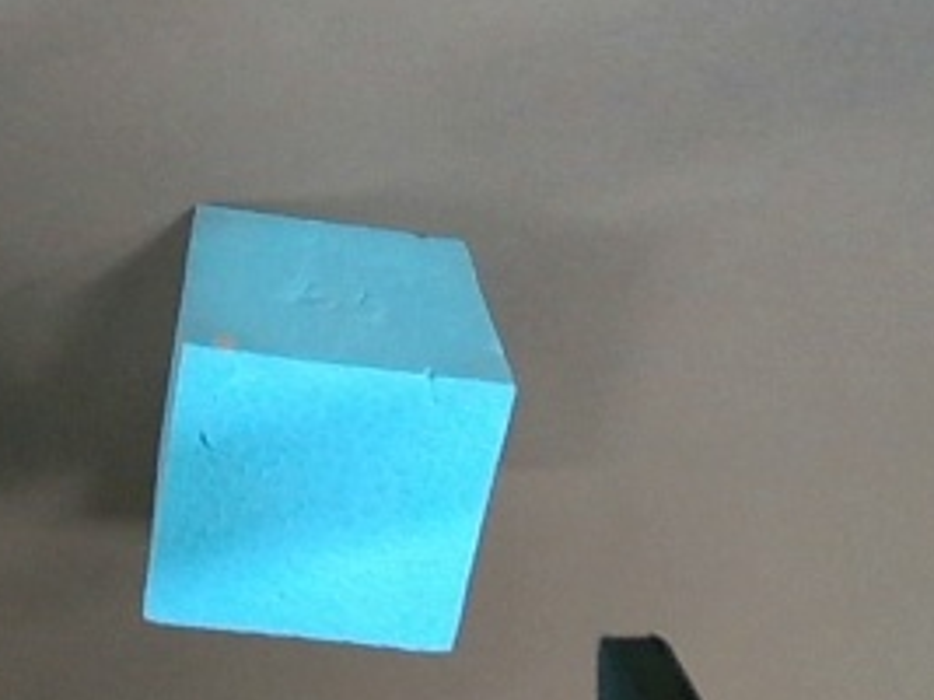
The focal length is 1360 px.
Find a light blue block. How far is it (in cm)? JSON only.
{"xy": [341, 390], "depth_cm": 23.6}
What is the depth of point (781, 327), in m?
0.298
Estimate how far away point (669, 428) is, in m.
0.307
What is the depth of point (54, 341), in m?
0.298
